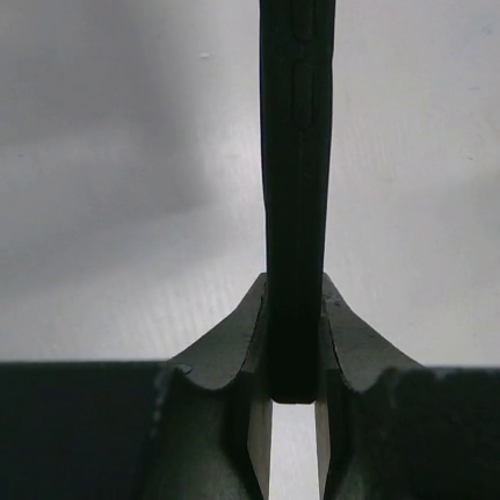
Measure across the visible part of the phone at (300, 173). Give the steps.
Actual size ≈ 1.2 cm
Opposite edges: (262, 173), (328, 173)
Apparent size = 328 - 262 = 66 px
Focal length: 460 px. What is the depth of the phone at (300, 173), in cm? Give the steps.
Depth = focal length · actual size / apparent size = 460 · 1.2 / 66 = 8.4 cm
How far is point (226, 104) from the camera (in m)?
0.210
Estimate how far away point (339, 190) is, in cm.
24.4
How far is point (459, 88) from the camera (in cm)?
27.6
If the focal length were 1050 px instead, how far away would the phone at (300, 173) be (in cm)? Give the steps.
Depth = focal length · actual size / apparent size = 1050 · 1.2 / 66 = 19.1 cm
